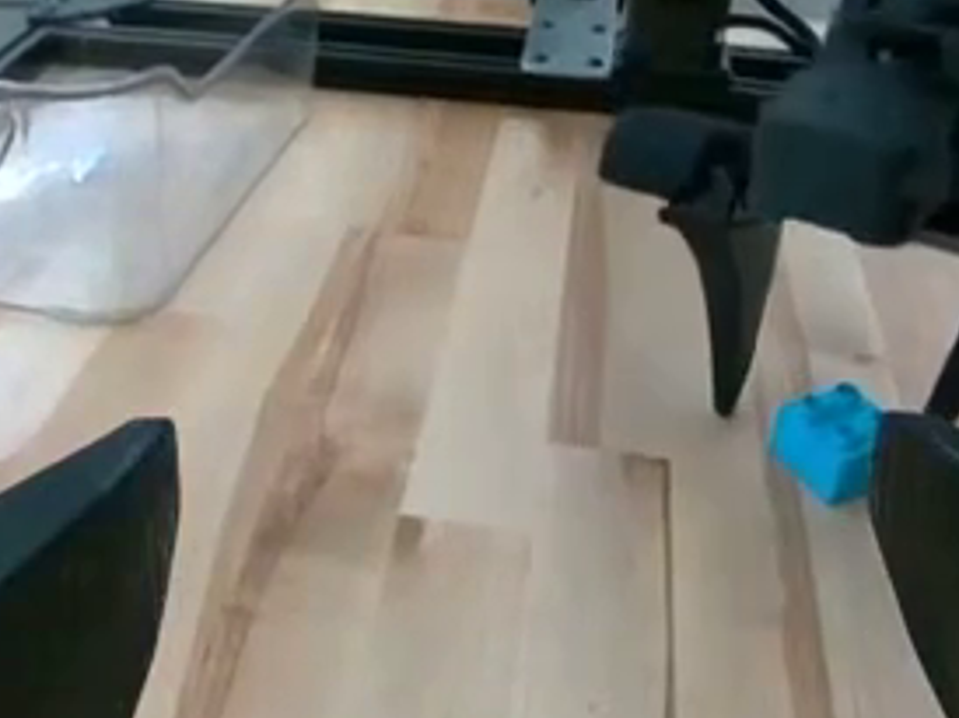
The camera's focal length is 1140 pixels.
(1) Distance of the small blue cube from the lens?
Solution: roughly 37.4 cm
